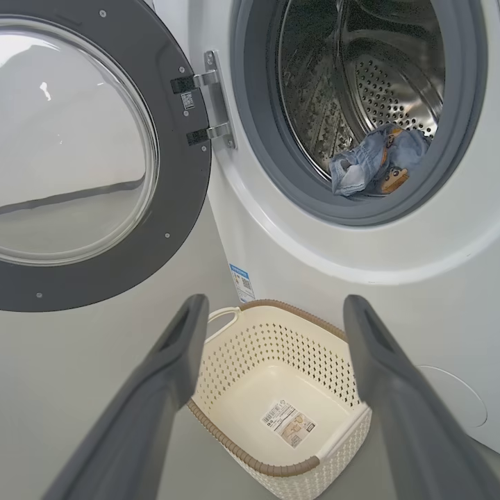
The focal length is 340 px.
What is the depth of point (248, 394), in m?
0.59
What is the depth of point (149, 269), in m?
0.55
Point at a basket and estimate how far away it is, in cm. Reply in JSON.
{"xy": [276, 403], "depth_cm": 56.7}
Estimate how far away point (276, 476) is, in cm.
34.3
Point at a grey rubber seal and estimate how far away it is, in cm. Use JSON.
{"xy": [371, 210], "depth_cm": 40.7}
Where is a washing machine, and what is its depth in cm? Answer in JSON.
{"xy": [44, 123], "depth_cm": 40.1}
